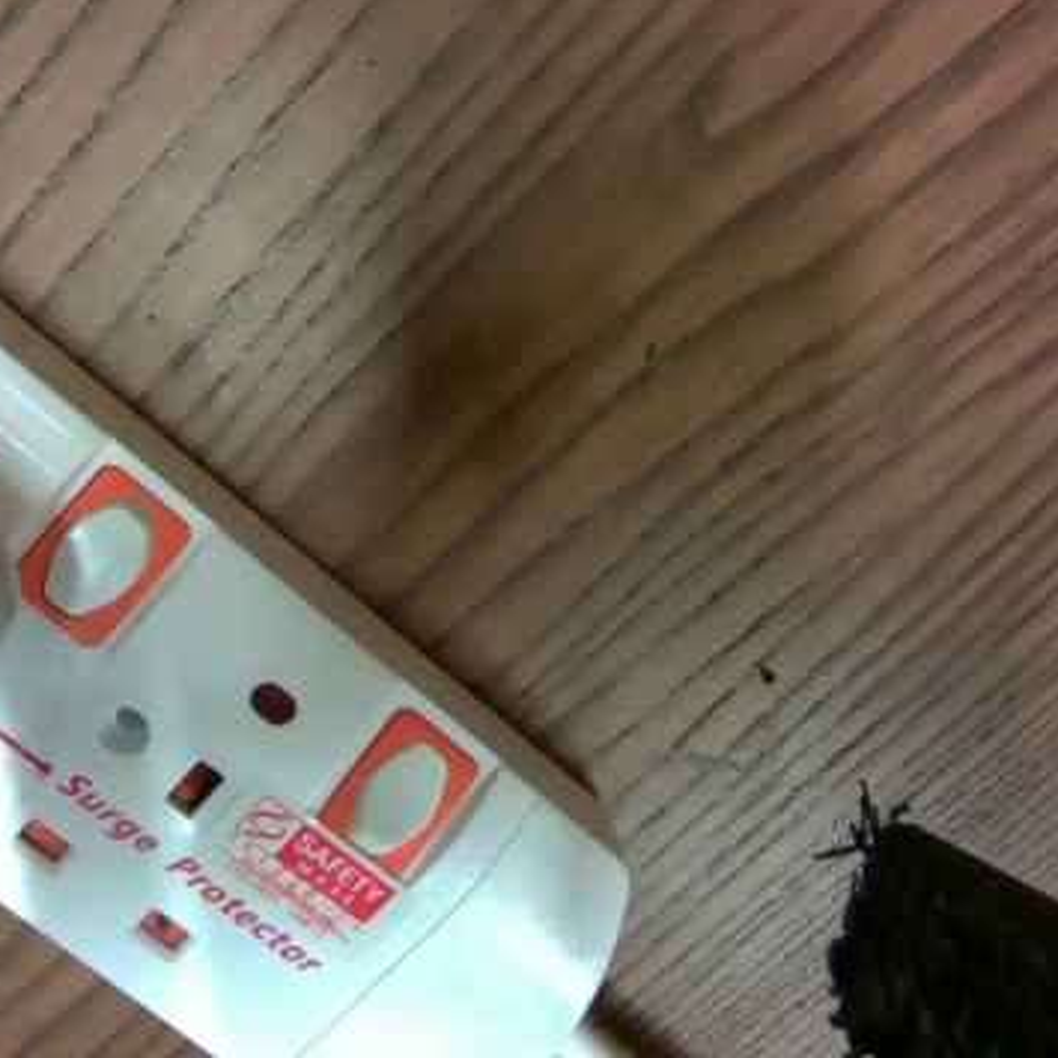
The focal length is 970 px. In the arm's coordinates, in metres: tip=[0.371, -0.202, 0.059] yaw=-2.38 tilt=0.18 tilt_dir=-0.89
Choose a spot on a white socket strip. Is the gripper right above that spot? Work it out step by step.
White socket strip: at (245, 806)
Where the gripper would land: (389, 676)
Gap right in the picture ≈ -0.020 m
Gap up in the picture ≈ -0.018 m
Picture right, in the arm's axes = (cos(yaw), sin(yaw)) = (cos(-2.38), sin(-2.38)) = (-0.724, -0.690)
Picture up, in the arm's axes = (-sin(yaw), cos(yaw)) = (0.690, -0.724)
Move = gap right × picture right + gap up × picture up = -0.020 × (-0.724, -0.690) + (-0.018) × (0.690, -0.724) = (0.002, 0.027) m
Target = tip + move = (0.371, -0.202) + (0.002, 0.027) = (0.373, -0.175) m
Distance to move = √(0.002² + 0.027²) = 0.027 m
Lined up (within 0.02 m)? 0.027 ≥ 0.02, so no
